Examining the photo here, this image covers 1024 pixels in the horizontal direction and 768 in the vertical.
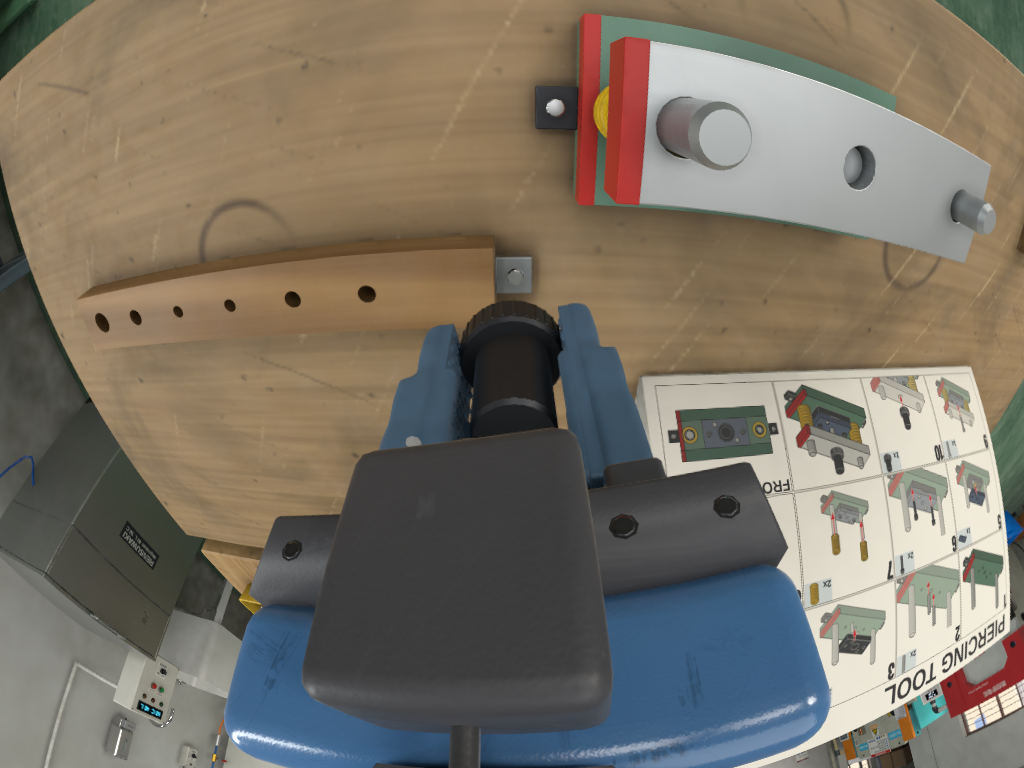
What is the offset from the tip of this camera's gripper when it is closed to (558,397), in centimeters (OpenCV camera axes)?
(3.4, 2.3, 16.5)

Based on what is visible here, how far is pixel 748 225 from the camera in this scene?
23.9 centimetres

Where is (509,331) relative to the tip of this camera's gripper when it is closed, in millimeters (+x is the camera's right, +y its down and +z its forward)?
(-1, -3, -18)

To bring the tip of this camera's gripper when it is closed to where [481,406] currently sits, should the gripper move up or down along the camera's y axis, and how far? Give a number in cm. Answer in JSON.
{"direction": "down", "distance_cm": 1.9}

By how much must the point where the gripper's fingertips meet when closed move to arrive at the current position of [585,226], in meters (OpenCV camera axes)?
(0.043, -0.079, 0.086)

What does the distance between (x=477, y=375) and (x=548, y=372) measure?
2.2 cm

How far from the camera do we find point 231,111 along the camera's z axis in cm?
18.9

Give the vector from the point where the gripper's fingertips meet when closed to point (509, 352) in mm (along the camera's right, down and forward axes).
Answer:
(-1, 4, -26)

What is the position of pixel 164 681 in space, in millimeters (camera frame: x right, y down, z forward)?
(-1499, 1283, 1153)

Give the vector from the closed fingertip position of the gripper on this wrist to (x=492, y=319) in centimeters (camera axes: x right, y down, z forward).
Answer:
(-0.6, -0.7, -1.9)

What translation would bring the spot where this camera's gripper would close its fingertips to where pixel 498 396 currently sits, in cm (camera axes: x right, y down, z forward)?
(-0.4, 1.7, -4.1)

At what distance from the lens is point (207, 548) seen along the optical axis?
50.6 centimetres

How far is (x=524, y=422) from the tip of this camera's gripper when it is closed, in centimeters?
4.6

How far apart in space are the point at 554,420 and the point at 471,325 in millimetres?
48

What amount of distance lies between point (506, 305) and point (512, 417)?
44mm

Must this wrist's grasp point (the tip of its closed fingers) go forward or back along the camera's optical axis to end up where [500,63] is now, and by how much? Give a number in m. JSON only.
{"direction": "forward", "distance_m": 0.029}

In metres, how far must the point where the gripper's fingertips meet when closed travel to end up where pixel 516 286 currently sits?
0.12

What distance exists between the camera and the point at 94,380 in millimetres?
309

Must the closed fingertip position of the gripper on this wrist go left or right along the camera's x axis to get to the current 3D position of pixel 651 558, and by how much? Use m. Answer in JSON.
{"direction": "right", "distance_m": 0.021}

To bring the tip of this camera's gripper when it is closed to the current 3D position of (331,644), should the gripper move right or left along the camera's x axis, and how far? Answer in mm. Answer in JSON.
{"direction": "left", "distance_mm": 18}
